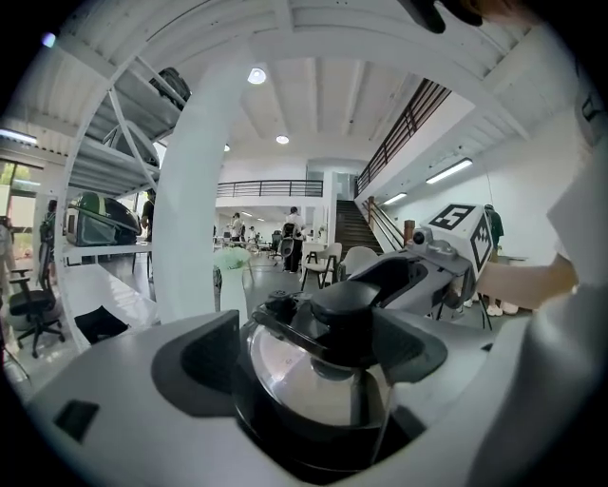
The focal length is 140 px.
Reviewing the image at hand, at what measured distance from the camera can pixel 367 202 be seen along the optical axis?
459.2 centimetres

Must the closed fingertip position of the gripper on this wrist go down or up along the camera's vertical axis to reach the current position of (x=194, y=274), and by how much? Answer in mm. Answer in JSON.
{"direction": "down", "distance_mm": 105}

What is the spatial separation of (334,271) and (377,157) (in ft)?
12.624

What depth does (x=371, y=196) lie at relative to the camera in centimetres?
428.6

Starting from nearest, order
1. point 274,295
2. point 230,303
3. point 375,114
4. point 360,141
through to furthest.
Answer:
point 274,295 < point 230,303 < point 375,114 < point 360,141

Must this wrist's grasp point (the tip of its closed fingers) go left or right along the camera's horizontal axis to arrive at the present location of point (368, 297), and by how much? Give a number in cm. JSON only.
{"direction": "right", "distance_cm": 5.0}

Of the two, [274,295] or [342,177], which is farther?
[342,177]

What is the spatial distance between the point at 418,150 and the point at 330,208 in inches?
73.94

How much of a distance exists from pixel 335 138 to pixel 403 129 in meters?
4.158

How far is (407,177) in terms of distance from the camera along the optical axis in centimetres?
287.4

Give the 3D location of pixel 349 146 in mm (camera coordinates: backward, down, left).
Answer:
(-5660, -4356, -1882)

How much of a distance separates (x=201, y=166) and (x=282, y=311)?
797mm

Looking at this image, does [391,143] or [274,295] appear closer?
[274,295]

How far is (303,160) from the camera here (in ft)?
19.548

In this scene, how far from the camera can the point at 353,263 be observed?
1.251 metres

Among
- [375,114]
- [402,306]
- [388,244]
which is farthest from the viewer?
[375,114]

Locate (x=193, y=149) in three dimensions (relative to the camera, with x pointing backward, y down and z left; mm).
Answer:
(-504, -439, 541)

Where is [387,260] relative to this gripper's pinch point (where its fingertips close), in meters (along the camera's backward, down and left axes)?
(-0.077, -0.028, -0.104)

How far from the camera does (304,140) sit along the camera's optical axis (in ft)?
18.915

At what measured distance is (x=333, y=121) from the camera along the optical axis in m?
4.942

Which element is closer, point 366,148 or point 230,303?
point 230,303

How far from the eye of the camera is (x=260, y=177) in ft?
19.976

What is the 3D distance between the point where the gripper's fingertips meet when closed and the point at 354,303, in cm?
3.4

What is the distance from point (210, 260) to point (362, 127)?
23.636 ft

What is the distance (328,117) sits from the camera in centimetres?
474.4

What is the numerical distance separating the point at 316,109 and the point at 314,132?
1320 millimetres

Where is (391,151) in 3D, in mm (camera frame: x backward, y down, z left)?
(-2901, -2234, -2079)
